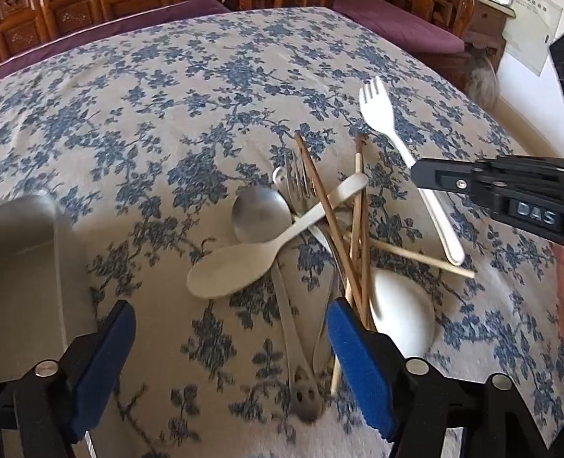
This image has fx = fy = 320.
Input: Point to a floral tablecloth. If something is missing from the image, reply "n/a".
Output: (155, 116)
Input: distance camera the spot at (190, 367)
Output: It's about 171 millimetres away.
